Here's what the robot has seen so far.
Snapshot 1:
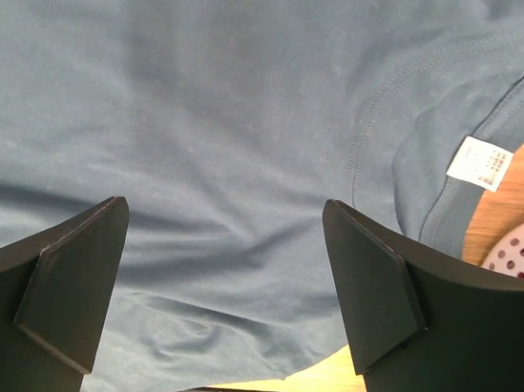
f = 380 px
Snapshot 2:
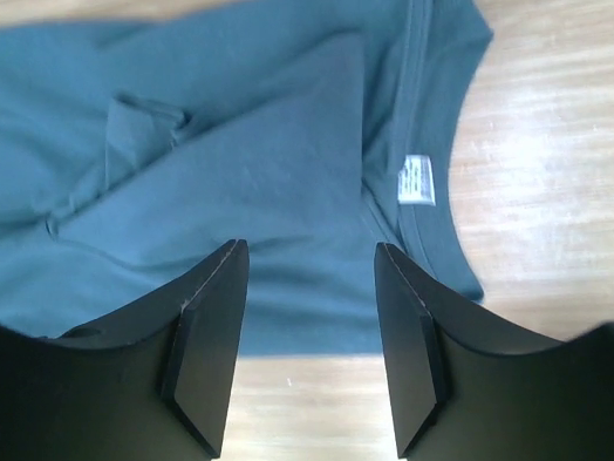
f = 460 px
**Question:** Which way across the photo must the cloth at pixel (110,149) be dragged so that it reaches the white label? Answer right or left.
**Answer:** right

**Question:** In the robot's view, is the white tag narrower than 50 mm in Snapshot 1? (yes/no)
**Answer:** yes

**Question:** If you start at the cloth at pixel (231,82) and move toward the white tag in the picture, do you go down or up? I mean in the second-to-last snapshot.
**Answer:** down

